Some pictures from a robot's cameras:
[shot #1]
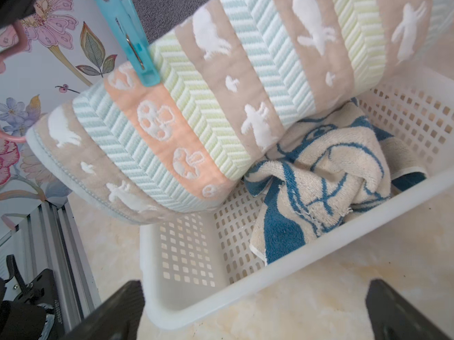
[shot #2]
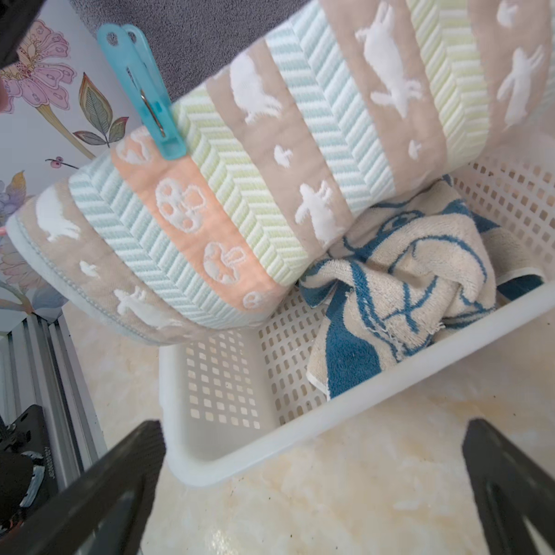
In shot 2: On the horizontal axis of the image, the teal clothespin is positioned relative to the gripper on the left.
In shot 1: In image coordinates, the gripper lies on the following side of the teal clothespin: right.
